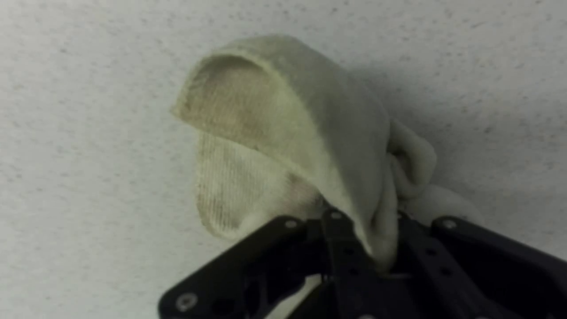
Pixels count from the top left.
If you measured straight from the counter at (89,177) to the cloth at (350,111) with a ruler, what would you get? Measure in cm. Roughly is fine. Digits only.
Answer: 16
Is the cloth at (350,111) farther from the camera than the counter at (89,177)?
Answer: No.
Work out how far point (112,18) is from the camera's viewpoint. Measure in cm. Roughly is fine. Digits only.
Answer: 16
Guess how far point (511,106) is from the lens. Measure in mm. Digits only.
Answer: 183
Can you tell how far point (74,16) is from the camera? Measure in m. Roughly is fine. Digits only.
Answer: 0.16
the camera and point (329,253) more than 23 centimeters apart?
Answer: No.
